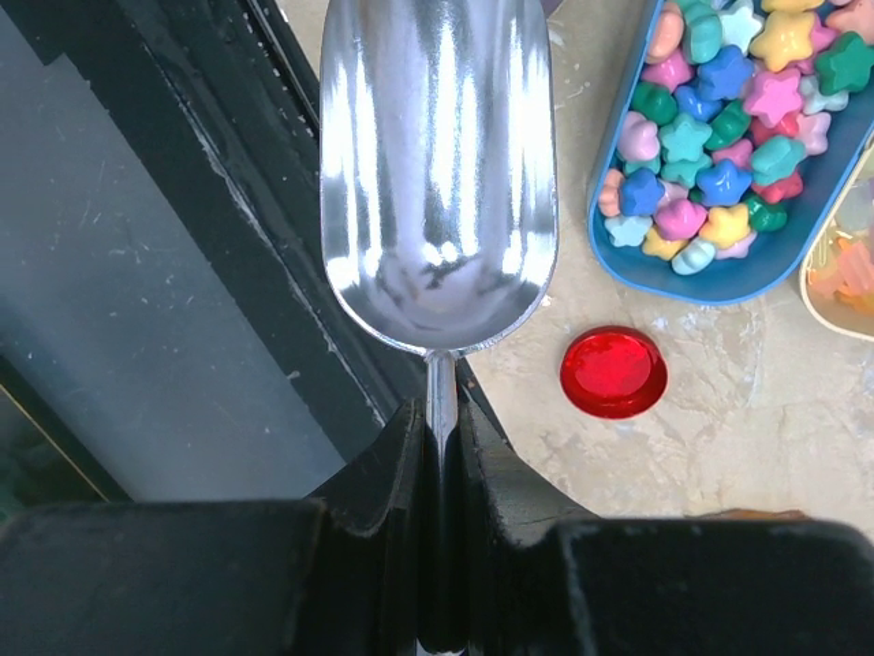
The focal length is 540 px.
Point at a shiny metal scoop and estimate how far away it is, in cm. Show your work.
Location: (437, 164)
Edges: (322, 236), (556, 236)
Span in pixels = 556 - 322 = 234 px
Physical span: about 5.7 cm
Distance from the camera = focal length * physical span / span in pixels = 540 * 5.7 / 234 = 13.2 cm
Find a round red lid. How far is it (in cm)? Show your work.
Location: (613, 371)
Edges: (560, 372), (667, 372)
Span in pixels = 667 - 560 = 107 px
Physical span: about 6.5 cm
Distance from the camera = focal length * physical span / span in pixels = 540 * 6.5 / 107 = 32.8 cm
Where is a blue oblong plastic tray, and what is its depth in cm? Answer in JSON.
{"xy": [710, 286], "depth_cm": 27.8}
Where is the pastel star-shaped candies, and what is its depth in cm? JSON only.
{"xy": [710, 123], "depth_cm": 24.6}
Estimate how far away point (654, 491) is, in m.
0.390
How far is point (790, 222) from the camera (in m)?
0.261
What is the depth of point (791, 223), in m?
0.260
